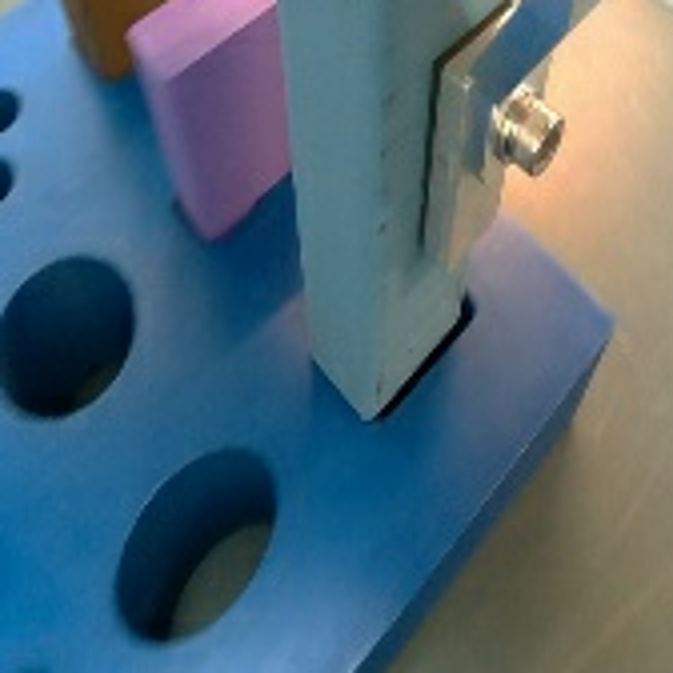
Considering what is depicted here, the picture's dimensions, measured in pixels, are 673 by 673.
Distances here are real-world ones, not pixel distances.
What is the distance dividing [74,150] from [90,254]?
1.47 inches

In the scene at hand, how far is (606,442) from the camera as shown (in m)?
0.227

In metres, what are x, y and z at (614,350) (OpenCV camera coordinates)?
(0.109, 0.004, 0.241)

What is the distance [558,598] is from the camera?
20.7cm

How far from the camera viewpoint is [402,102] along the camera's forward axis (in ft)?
0.403

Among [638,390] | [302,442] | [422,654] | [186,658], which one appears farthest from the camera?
[638,390]

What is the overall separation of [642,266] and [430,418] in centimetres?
13.3

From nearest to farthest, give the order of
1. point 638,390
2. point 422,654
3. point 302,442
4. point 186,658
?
point 186,658, point 302,442, point 422,654, point 638,390

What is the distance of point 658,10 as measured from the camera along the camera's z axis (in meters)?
0.317

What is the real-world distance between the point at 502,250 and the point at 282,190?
76 millimetres

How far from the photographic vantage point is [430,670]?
20.1 centimetres

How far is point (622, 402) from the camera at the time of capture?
23.2cm

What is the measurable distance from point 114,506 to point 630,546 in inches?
6.58

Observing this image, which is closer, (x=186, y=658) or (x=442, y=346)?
(x=186, y=658)

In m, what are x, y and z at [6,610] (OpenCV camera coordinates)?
(-0.084, 0.052, 0.165)

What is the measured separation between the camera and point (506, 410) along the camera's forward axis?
0.180m

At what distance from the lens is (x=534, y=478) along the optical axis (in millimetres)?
223

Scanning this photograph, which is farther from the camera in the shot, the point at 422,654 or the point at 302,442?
the point at 422,654

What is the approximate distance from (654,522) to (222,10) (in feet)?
0.621

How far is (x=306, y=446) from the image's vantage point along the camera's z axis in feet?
0.585

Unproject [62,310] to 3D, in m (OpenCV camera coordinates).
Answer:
(-0.094, -0.007, 0.219)

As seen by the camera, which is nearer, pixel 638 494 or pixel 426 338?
pixel 426 338
